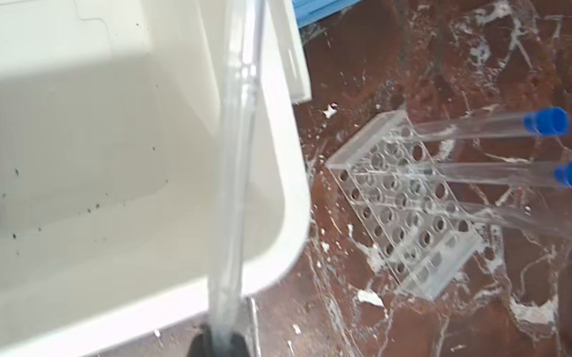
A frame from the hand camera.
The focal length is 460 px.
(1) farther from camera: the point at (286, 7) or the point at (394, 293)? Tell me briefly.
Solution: The point at (394, 293), by depth.
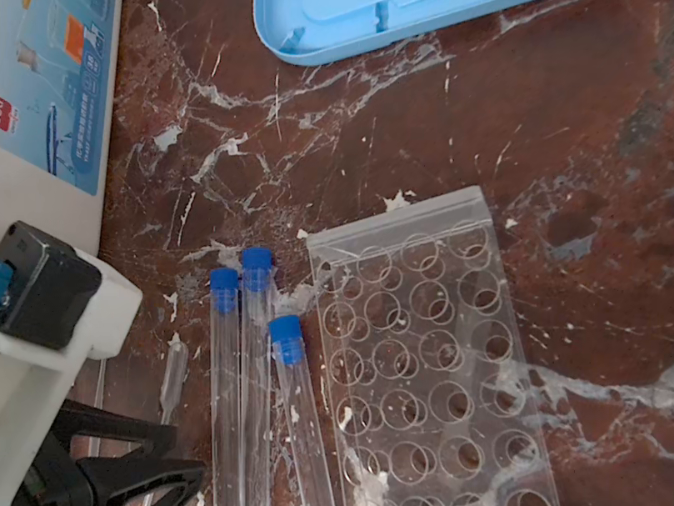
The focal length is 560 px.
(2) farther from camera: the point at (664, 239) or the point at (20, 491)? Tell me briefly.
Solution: The point at (664, 239), by depth.
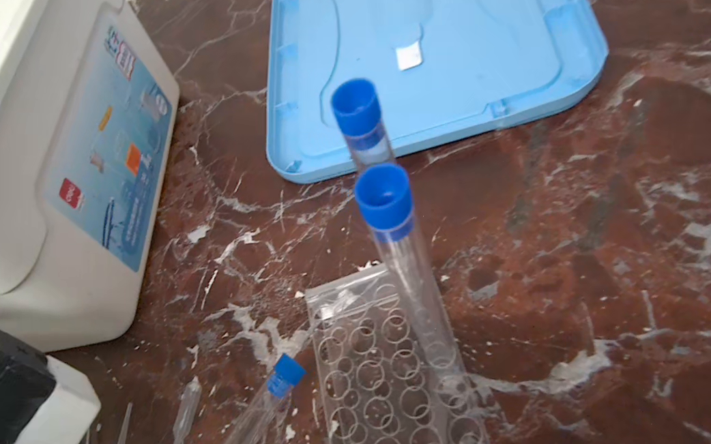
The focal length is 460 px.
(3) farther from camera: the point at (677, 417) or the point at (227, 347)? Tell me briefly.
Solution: The point at (227, 347), by depth.
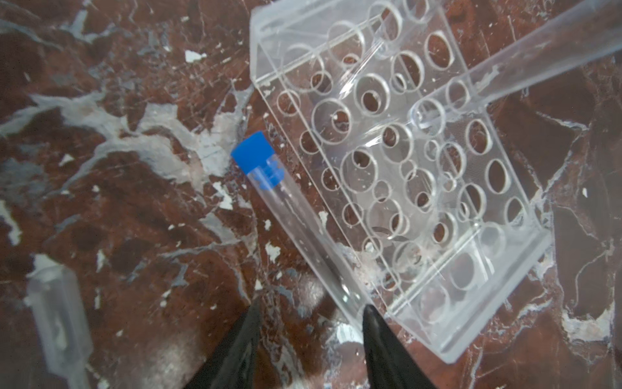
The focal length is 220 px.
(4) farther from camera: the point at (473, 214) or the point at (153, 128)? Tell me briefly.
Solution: The point at (473, 214), by depth.
